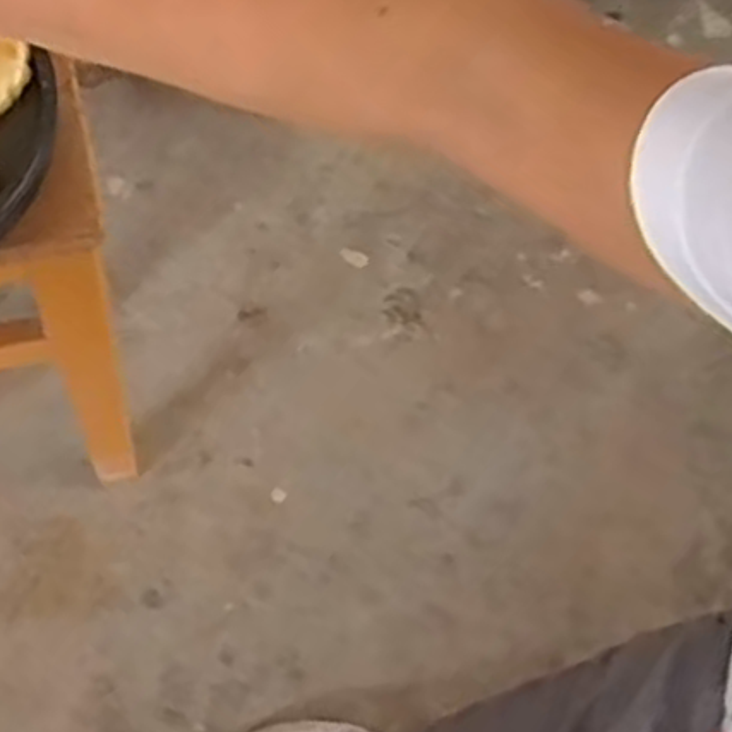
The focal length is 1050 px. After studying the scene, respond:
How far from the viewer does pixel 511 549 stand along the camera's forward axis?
0.983 meters

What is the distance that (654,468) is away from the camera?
1.042 metres

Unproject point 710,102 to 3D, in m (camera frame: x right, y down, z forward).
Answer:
(0.101, -0.078, 0.317)

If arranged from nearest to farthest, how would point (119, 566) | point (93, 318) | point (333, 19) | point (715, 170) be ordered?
point (715, 170), point (333, 19), point (93, 318), point (119, 566)

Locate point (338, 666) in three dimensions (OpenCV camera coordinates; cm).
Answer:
(-2.6, 25.0, 92.3)

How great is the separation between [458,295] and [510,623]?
32.2cm

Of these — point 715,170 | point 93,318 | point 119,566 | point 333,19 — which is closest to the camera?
point 715,170

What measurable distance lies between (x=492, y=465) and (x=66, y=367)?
0.447 m

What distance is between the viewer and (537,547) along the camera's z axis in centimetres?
98.9

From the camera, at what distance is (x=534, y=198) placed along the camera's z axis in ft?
1.263

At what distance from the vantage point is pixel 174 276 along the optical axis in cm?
106.4

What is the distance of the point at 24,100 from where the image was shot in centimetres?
55.7

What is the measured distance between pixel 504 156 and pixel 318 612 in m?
0.634

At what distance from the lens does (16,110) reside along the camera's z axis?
55.4 cm

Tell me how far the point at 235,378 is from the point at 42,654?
0.301 m

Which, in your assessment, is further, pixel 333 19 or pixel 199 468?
pixel 199 468

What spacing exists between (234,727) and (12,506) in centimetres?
27.1

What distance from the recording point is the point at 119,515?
0.951m

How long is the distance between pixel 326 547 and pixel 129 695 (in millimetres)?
208

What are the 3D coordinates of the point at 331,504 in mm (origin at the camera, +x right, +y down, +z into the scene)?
(-33, 124, 977)

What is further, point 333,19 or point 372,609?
point 372,609

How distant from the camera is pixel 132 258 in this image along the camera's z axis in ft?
3.494

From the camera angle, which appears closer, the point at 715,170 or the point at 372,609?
the point at 715,170
